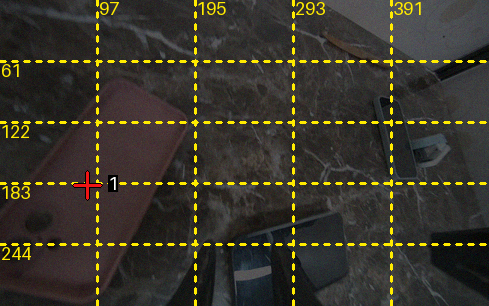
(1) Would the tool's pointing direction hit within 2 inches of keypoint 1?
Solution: Nope.
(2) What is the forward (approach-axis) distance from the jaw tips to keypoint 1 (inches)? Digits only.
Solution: 1.9
